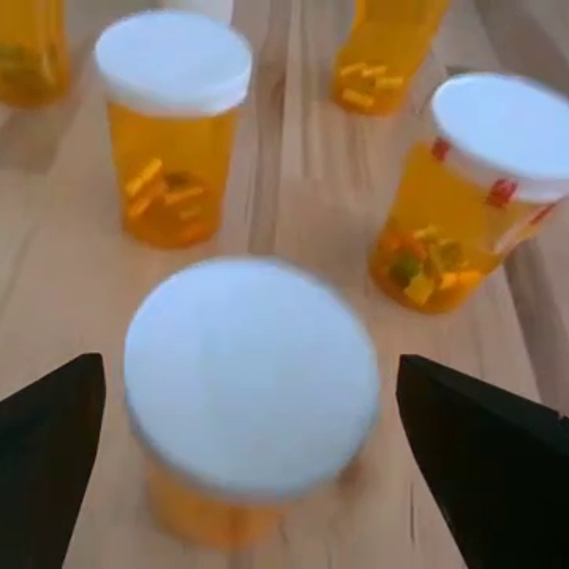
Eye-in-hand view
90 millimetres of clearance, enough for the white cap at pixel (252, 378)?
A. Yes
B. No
A
